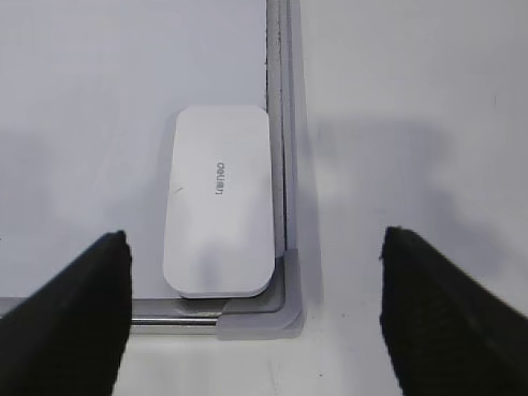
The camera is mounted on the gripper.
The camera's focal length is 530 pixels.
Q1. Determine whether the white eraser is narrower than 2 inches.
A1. No

